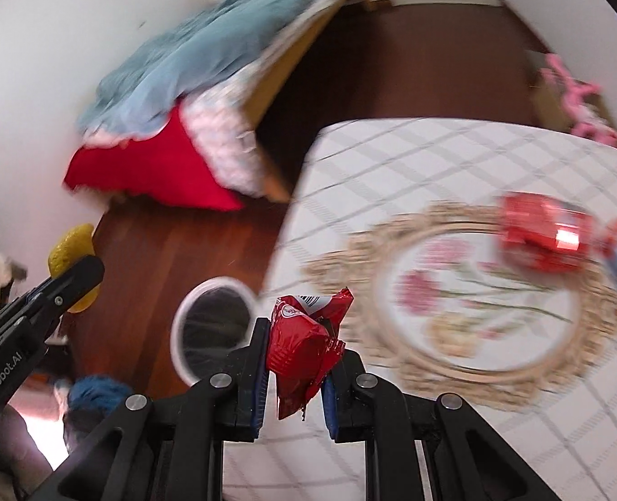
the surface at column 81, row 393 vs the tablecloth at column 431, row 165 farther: The surface at column 81, row 393.
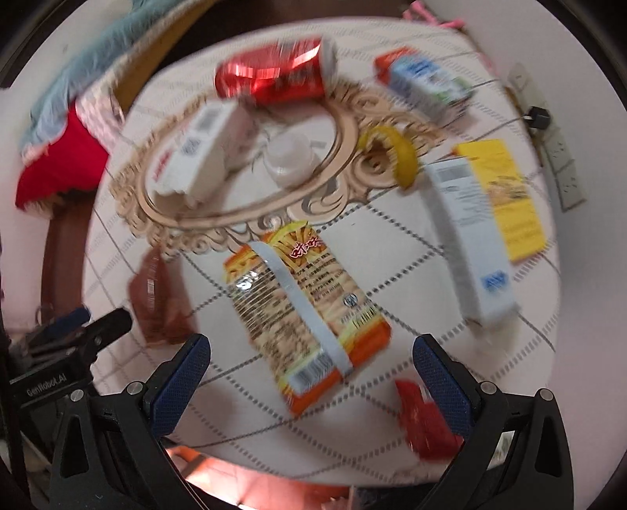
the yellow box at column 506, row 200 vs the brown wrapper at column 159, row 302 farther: The brown wrapper.
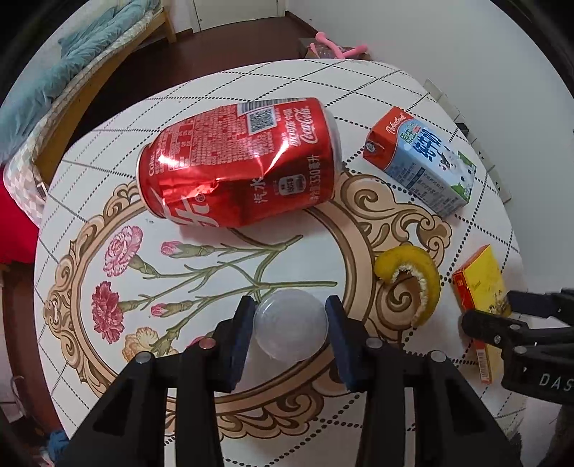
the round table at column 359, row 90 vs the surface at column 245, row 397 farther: The round table at column 359, row 90.
